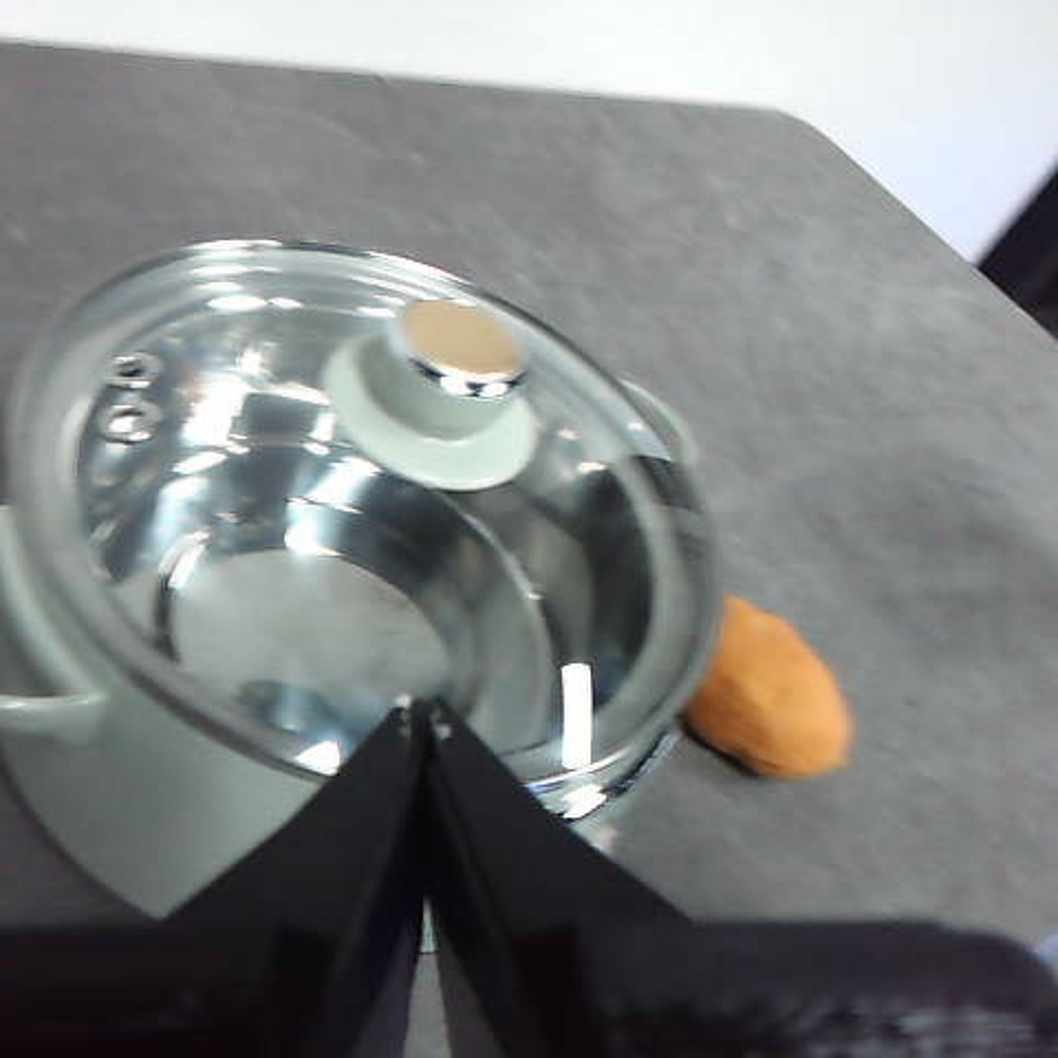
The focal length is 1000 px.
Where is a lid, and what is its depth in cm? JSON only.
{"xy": [325, 486], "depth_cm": 42.3}
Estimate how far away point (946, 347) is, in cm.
85.0
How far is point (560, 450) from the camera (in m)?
0.404
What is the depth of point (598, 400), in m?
0.407
